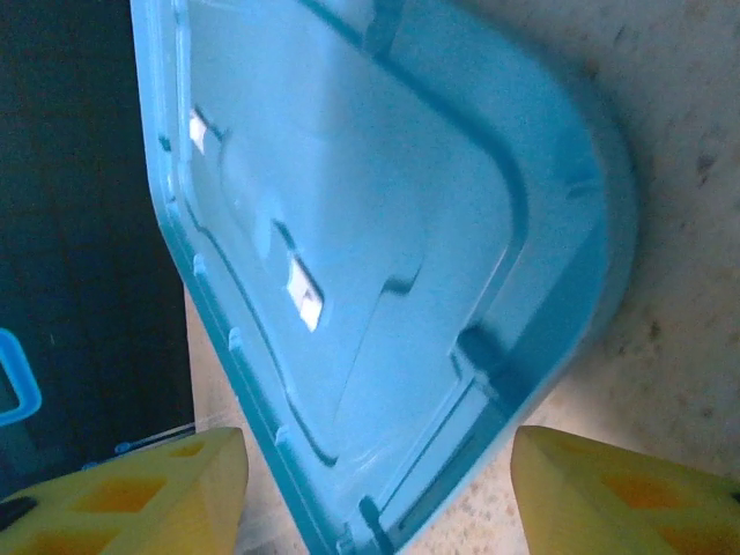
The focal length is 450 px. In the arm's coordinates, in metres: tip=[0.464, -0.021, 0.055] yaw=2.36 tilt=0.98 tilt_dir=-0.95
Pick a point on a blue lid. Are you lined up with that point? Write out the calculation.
Blue lid: pixel (394, 205)
Where the gripper would land, going straight down: (492, 398)
Gap right in the picture ≈ -0.041 m
Gap up in the picture ≈ 0.043 m
Picture right, in the arm's axes = (cos(yaw), sin(yaw)) = (cos(2.36), sin(2.36)) = (-0.710, 0.704)
Picture up, in the arm's axes = (-sin(yaw), cos(yaw)) = (-0.704, -0.710)
Move = gap right × picture right + gap up × picture up = -0.041 × (-0.710, 0.704) + 0.043 × (-0.704, -0.710) = (-0.001, -0.059) m
Goal = tip + move = (0.464, -0.021) + (-0.001, -0.059) = (0.463, -0.080) m
Length of the move = √((-0.001)² + (-0.059)²) = 0.059 m
Lined up (within 0.02 m)? 0.059 ≥ 0.02, so no
